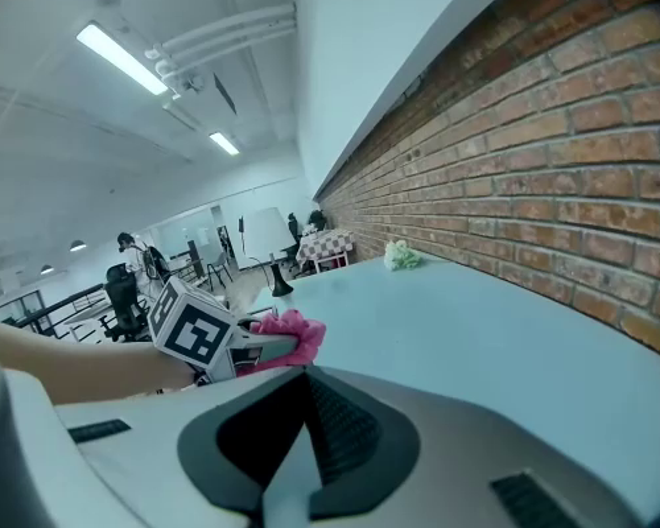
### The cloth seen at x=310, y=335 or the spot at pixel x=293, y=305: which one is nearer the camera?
the cloth seen at x=310, y=335

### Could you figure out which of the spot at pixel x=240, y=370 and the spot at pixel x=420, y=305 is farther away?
the spot at pixel x=420, y=305

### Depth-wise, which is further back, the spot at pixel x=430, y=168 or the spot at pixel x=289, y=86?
the spot at pixel x=289, y=86

